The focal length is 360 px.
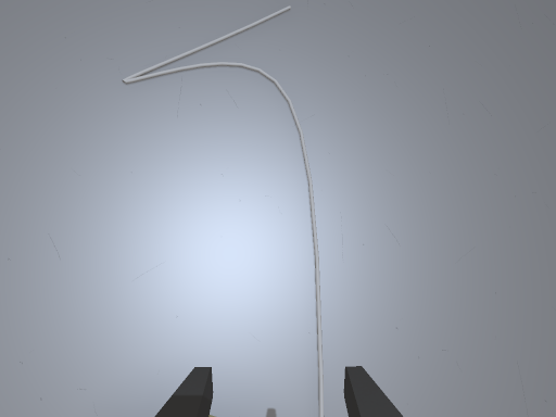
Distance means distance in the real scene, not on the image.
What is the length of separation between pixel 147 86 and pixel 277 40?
12.5cm

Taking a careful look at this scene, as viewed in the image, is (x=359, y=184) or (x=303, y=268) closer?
(x=303, y=268)

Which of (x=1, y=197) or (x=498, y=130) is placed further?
(x=498, y=130)

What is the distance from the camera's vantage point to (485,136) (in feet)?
1.10

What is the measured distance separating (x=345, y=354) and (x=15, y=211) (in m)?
0.24

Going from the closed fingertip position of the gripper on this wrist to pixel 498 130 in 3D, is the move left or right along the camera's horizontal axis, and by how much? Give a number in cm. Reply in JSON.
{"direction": "right", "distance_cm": 21.0}

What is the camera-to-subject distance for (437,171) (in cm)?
31.2

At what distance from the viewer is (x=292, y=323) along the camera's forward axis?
0.815 ft

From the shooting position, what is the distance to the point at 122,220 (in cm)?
25.1

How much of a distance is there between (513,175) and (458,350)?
16.9cm

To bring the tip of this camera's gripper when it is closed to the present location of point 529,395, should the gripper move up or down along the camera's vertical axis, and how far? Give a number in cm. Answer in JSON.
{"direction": "down", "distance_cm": 8.3}

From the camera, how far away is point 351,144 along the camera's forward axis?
0.30 m

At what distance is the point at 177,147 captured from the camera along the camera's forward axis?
0.907ft

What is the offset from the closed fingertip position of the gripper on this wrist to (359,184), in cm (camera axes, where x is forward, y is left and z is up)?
(18.2, -6.7, 7.4)

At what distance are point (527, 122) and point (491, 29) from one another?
11.5 centimetres

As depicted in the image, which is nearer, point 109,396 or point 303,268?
point 109,396

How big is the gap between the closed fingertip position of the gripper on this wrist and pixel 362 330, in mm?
158

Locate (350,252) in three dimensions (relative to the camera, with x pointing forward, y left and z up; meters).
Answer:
(0.273, -0.055, -0.034)

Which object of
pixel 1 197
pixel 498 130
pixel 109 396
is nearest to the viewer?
pixel 109 396

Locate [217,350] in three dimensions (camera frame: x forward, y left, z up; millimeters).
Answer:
(234, 40, -93)

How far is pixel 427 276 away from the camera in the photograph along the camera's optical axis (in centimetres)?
27.8

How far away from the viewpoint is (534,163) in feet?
1.10

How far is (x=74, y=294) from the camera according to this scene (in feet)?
0.76

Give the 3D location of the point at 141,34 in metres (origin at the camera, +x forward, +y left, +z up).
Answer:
(0.305, 0.116, 0.149)

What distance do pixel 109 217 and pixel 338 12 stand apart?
0.29 metres

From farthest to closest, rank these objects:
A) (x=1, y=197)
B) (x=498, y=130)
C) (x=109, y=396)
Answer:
(x=498, y=130) → (x=1, y=197) → (x=109, y=396)

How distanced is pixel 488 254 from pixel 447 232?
1.47 inches
